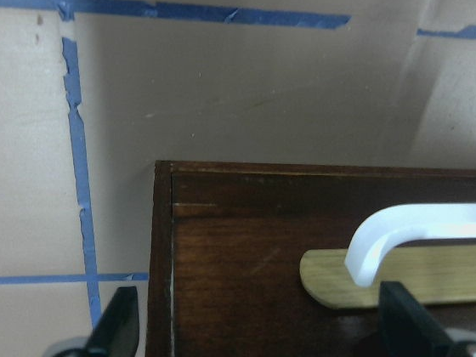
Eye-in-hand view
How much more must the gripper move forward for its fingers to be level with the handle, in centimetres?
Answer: Around 4.6 cm to go.
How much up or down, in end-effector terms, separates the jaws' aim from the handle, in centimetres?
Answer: Just 1.6 cm up.
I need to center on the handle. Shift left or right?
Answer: For the handle, it's right.
